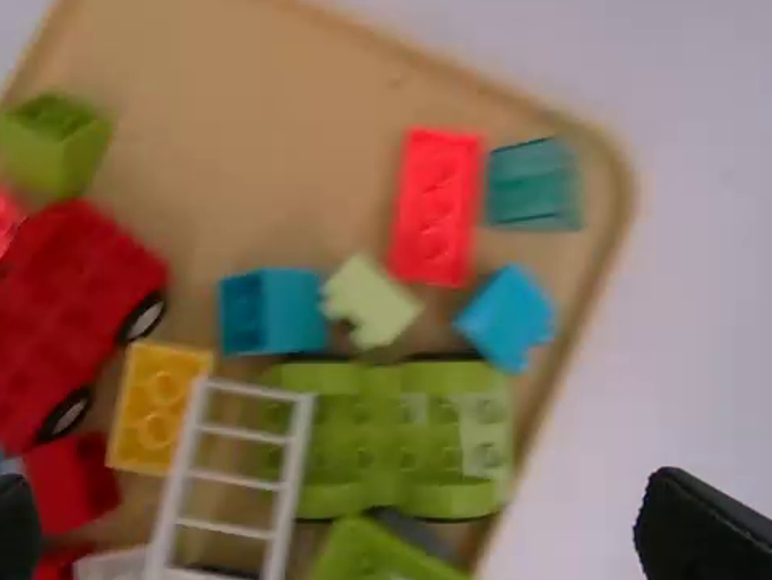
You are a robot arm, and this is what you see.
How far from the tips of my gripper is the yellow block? 161 mm.
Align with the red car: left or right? Left.
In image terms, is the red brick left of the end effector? No.
